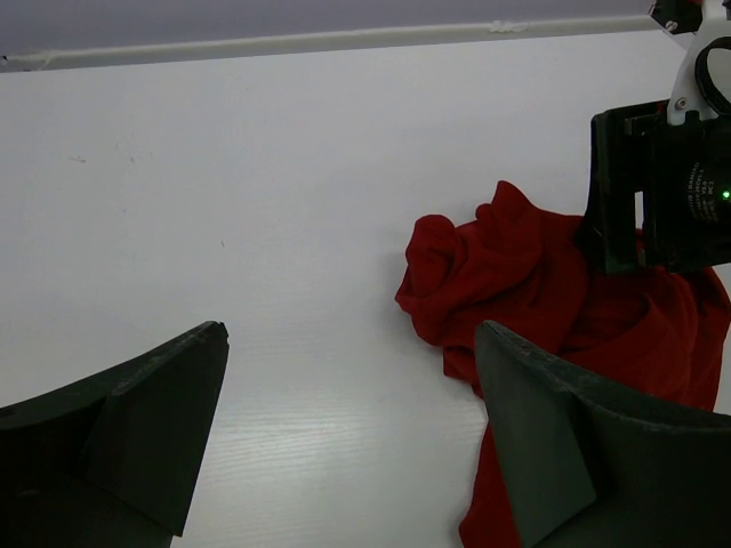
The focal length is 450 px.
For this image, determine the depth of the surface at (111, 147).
~46 cm
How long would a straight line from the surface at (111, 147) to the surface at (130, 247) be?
~13 cm
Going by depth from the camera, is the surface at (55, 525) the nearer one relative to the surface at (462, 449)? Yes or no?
yes
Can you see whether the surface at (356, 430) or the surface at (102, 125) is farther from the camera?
the surface at (102, 125)
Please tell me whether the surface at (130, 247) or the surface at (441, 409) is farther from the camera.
the surface at (130, 247)
